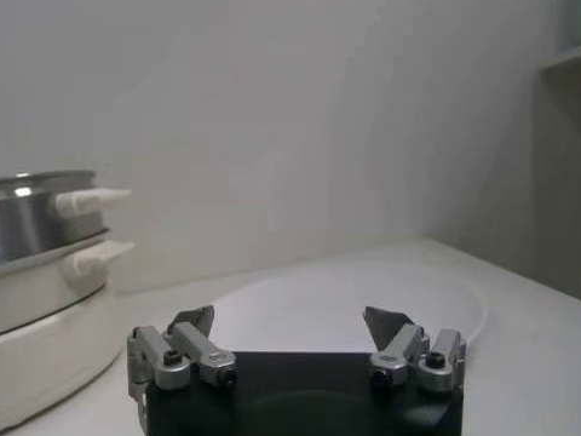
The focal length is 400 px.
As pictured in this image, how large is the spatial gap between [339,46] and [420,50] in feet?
0.520

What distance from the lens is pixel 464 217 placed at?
0.832 m

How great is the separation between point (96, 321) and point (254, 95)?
48.6cm

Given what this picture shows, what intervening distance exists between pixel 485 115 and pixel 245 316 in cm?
63.5

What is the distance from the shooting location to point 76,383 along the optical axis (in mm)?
380

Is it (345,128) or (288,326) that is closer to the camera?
(288,326)

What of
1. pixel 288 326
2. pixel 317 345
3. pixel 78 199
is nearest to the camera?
pixel 78 199

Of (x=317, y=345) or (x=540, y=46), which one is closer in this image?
(x=317, y=345)

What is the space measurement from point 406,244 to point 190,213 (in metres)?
0.419

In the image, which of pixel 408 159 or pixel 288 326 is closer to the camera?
pixel 288 326

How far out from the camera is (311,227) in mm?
784

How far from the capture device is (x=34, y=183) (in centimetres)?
35.7

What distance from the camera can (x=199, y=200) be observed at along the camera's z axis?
2.447 feet

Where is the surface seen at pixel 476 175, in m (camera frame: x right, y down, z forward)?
(0.377, -0.087, 0.822)

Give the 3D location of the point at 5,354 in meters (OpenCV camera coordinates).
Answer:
(-0.248, 0.118, 0.329)

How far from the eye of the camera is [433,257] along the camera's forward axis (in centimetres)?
66.4

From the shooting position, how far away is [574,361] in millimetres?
321

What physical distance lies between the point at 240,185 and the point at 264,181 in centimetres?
4.7

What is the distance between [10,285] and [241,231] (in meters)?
0.457

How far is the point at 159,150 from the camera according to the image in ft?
2.372

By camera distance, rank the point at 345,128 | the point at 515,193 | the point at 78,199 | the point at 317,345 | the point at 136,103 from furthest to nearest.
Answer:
the point at 515,193 > the point at 345,128 > the point at 136,103 > the point at 317,345 > the point at 78,199

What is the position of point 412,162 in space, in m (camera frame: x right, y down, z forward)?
(0.240, -0.109, 0.797)

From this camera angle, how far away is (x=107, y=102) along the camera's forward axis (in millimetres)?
700
